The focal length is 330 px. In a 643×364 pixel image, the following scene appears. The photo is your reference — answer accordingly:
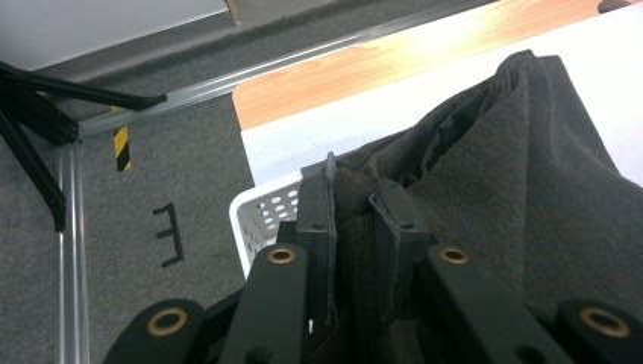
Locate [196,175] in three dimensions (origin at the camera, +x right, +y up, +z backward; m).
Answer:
(-0.431, 0.025, -1.133)

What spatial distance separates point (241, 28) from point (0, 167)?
3.483ft

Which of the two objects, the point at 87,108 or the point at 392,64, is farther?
the point at 87,108

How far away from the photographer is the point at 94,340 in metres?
0.94

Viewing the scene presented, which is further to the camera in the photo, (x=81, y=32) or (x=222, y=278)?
(x=81, y=32)

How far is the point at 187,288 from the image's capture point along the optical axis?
3.198 ft

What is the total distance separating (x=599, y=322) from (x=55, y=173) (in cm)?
152.0

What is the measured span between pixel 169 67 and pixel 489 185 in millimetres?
1478

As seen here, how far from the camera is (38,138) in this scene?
1.25m

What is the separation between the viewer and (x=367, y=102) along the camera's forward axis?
0.41 metres

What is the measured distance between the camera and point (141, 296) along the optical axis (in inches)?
38.47

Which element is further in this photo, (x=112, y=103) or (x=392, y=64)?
(x=112, y=103)

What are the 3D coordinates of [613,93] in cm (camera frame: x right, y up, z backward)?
(34.2, 10.5, -38.3)

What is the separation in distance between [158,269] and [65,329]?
30.2cm

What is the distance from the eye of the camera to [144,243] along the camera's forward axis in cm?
104.5

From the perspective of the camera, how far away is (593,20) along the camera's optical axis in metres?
0.43

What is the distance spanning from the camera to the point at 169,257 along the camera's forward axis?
1.02 m

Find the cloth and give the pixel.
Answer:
[522, 188]
